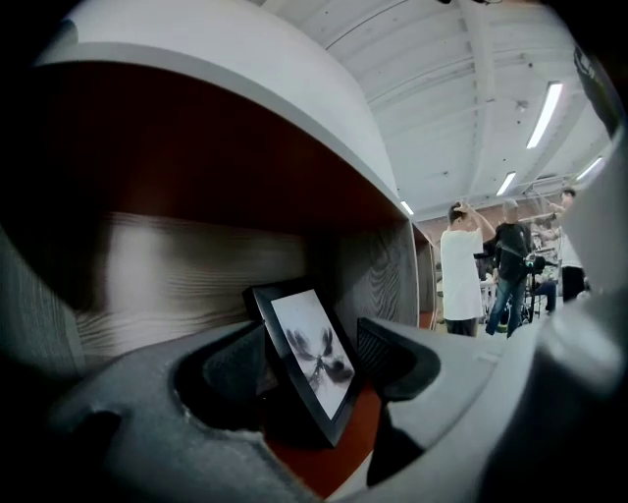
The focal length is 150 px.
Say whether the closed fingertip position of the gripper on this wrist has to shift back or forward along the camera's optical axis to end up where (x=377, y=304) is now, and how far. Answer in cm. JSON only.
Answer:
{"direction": "forward", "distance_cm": 6.4}

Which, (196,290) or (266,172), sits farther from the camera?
(196,290)

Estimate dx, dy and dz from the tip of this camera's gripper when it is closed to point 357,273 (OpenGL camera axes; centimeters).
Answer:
(5.1, 2.0, -8.8)

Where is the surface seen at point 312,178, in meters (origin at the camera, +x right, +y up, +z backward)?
(-0.001, 0.038, -0.074)

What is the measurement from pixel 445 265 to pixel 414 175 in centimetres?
254.2

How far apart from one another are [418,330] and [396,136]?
2.488 metres

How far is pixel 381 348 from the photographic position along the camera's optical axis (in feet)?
0.210

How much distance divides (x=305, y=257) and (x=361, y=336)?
0.464 feet

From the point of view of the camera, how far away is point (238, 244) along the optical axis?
5.85 inches

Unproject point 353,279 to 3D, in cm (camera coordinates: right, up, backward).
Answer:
(5.4, -4.3, -20.1)

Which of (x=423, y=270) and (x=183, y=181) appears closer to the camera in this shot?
(x=183, y=181)

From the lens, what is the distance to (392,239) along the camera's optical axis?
165 millimetres

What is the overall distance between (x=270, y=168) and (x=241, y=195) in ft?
0.118

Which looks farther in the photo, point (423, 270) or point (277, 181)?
point (423, 270)

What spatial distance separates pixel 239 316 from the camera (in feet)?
0.454

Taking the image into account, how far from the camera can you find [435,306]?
34.5 cm

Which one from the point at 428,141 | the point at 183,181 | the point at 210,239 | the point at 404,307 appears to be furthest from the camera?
the point at 428,141

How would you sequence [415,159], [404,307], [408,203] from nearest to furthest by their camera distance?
[404,307]
[415,159]
[408,203]

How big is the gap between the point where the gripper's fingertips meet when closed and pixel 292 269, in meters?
0.095

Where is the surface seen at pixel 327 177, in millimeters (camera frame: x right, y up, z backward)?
(7, 38, -73)

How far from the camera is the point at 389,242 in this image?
0.168 m

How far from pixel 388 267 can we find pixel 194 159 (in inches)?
7.68

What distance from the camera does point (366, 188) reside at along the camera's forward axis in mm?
84

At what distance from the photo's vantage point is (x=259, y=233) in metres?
0.167

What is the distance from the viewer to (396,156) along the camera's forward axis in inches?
79.59

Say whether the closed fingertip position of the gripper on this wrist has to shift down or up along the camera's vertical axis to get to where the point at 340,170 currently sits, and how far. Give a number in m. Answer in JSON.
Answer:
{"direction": "up", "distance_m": 0.092}

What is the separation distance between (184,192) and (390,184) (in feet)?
2.599
